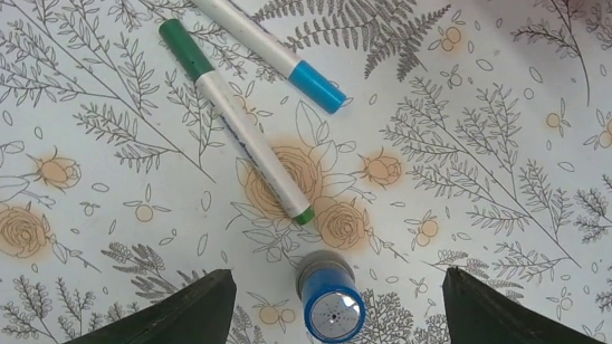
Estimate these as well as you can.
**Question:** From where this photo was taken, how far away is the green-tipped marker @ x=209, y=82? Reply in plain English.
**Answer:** Somewhere near 21.9 centimeters.

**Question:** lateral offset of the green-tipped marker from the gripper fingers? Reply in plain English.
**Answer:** Probably 6.6 centimeters left.

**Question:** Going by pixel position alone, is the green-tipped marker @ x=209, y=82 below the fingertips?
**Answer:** No.

